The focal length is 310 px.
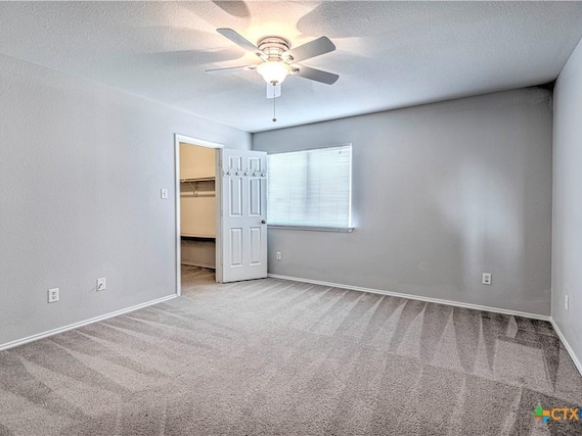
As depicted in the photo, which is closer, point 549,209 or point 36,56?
point 36,56

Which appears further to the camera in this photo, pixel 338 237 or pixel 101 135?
pixel 338 237

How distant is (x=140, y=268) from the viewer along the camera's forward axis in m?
3.60

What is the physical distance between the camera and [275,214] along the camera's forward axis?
200 inches

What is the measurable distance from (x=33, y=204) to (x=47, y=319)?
1039 mm

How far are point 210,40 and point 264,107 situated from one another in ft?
5.32

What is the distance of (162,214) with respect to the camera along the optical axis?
12.6 feet

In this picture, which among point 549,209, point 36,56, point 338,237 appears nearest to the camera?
point 36,56

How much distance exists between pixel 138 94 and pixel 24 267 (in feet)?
6.75

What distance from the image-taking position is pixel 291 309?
11.4 feet

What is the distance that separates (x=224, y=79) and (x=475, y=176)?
115 inches

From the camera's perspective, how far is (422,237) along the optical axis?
3812mm

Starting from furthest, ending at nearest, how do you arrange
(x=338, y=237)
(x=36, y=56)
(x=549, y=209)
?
1. (x=338, y=237)
2. (x=549, y=209)
3. (x=36, y=56)

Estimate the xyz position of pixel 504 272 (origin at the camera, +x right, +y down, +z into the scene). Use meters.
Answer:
(2.32, 0.59, 3.33)

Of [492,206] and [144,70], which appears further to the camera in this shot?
[492,206]

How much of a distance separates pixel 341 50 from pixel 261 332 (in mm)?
2527

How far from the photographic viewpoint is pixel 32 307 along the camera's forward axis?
2.71 m

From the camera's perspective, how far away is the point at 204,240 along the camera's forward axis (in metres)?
5.91

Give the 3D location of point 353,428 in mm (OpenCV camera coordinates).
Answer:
(328, 1108, 1621)

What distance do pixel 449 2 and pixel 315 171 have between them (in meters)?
2.91

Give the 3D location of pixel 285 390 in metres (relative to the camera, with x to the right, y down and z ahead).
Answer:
(-0.03, 1.10, 1.96)

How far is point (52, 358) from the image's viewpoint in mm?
2374

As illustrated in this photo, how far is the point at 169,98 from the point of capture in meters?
3.58
